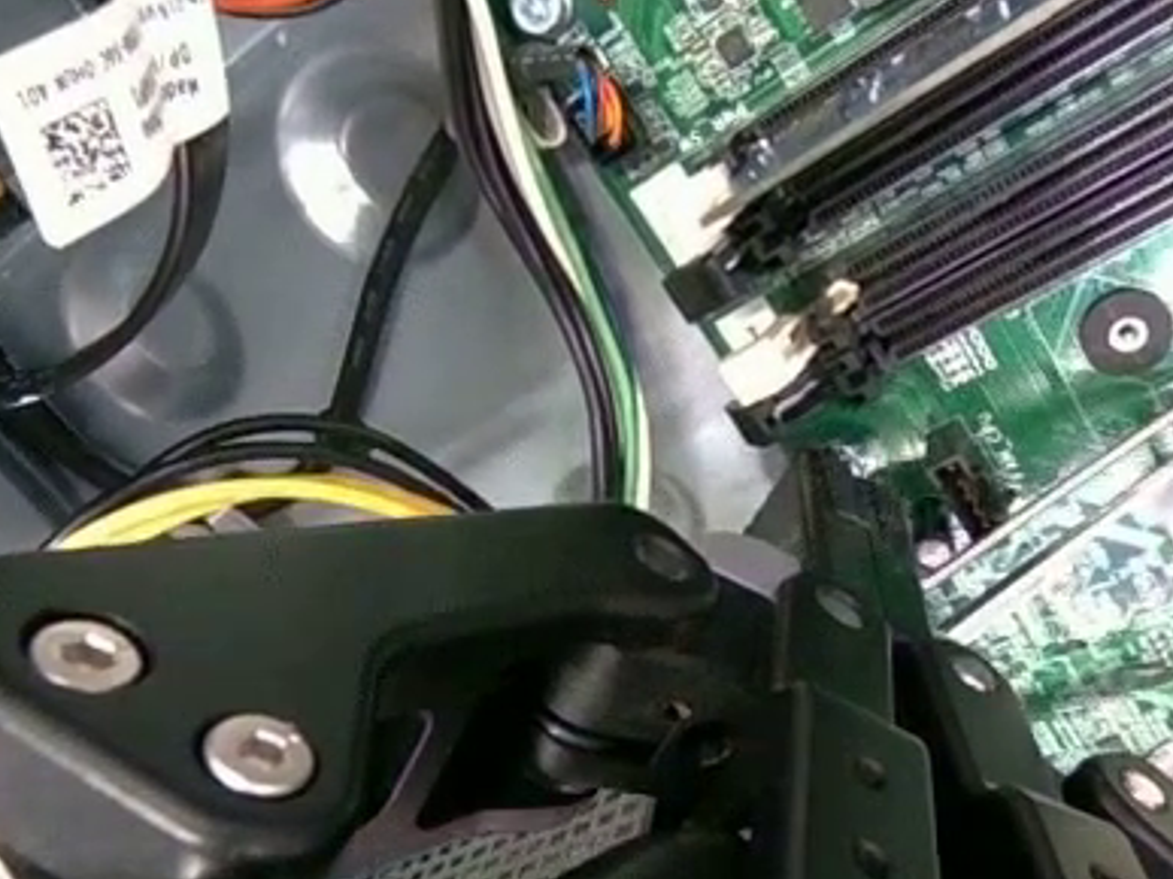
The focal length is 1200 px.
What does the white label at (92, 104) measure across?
1.2 cm.

